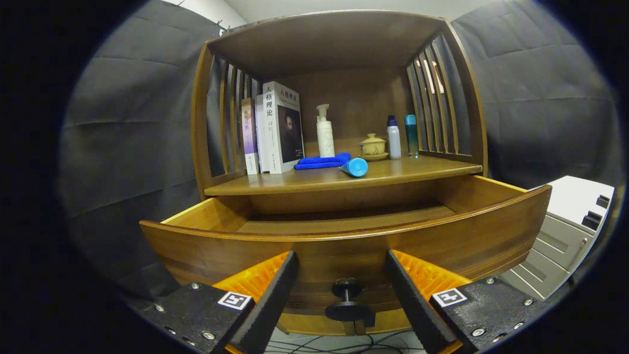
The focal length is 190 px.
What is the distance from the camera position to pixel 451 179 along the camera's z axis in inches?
13.47

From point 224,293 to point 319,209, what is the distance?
1.324 feet

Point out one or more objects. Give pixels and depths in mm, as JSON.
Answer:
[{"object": "folded blue cloth", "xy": [322, 162], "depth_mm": 499}, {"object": "white pump bottle", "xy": [324, 132], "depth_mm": 530}, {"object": "blue cylinder", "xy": [355, 167], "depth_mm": 311}, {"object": "countertop", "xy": [286, 183], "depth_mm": 343}, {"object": "small lidded cup", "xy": [373, 146], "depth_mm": 498}]

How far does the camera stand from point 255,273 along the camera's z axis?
0.111 metres

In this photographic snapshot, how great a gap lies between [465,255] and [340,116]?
58.9 centimetres

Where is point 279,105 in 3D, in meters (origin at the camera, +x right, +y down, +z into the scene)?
(-0.095, -0.211, 0.469)

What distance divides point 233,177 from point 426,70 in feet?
2.025

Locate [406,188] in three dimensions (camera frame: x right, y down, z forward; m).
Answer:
(0.220, 0.033, 0.431)

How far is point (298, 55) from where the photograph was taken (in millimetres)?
455

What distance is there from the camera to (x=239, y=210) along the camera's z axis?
423 mm

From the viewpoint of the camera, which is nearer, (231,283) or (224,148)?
(231,283)

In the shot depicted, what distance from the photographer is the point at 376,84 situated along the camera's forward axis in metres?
0.577

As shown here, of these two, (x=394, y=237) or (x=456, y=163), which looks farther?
(x=456, y=163)

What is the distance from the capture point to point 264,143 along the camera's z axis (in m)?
0.490

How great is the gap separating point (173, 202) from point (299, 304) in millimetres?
873

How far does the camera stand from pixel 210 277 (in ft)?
0.538

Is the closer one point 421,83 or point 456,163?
point 456,163

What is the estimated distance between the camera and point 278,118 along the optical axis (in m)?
0.469
